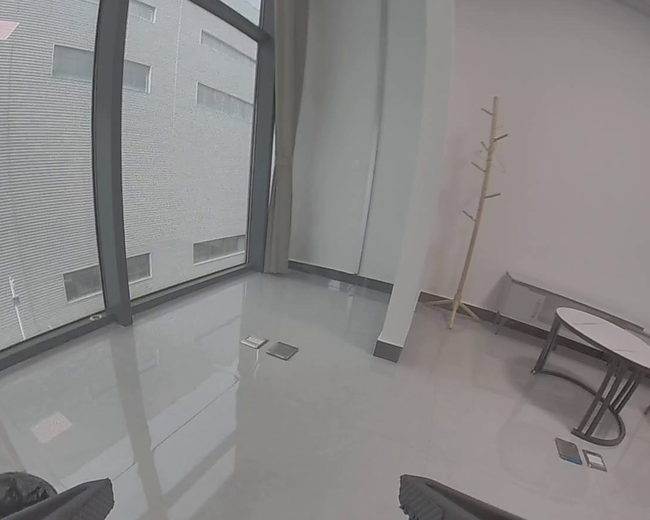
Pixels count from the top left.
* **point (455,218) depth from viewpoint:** 2.458 meters.
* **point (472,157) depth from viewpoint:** 2.342 meters.
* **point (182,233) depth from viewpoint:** 1.980 meters.
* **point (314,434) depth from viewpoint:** 0.949 meters.
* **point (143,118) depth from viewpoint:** 1.521 meters.
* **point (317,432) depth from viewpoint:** 0.964 meters.
